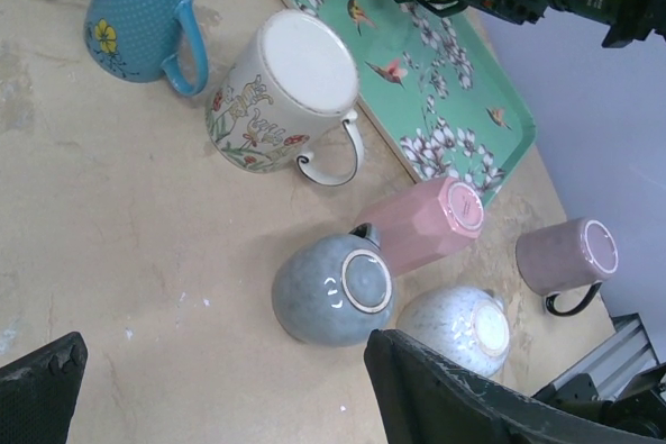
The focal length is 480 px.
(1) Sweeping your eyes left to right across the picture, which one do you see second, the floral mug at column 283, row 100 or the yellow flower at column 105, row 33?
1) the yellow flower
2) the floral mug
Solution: 2
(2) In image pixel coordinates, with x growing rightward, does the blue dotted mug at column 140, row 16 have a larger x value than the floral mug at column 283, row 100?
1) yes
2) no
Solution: 2
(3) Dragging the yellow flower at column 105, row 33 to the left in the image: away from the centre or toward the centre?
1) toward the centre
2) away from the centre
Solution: 2
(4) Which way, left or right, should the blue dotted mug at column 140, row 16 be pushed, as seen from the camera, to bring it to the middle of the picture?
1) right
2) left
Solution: 1
